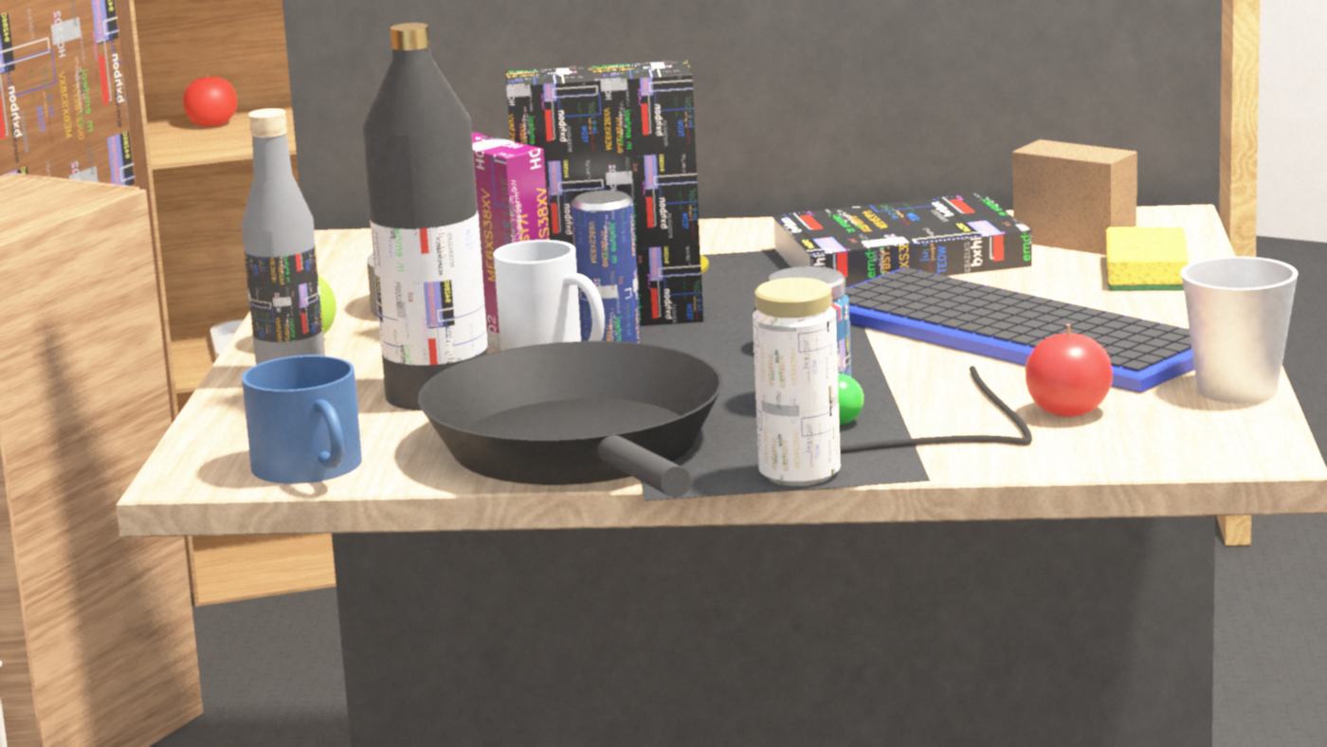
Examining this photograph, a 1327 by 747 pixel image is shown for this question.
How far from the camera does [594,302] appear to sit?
236.4 centimetres

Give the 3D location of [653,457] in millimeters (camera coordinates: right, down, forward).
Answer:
(-7, 59, 2018)

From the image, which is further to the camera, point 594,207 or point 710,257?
point 710,257

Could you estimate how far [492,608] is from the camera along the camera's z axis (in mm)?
3060

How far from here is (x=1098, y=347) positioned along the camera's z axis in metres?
2.238

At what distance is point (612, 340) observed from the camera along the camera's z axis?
8.046 ft

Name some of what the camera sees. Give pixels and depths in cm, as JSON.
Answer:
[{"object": "mug", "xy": [301, 419], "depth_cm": 217.8}, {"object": "box", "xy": [1074, 193], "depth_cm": 267.4}]

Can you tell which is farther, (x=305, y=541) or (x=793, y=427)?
(x=305, y=541)

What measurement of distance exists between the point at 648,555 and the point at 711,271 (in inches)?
17.87

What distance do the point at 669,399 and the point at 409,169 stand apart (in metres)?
0.279

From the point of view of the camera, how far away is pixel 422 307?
7.594 feet

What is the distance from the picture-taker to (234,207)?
3.946 meters

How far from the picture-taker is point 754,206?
2897 mm

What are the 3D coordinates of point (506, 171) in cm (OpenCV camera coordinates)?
(-13.3, -17.1, 241.7)

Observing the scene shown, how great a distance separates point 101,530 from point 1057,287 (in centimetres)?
124.6

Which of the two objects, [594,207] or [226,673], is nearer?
[594,207]

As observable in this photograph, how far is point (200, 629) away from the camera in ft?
12.246

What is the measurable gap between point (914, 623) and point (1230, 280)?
0.824 m
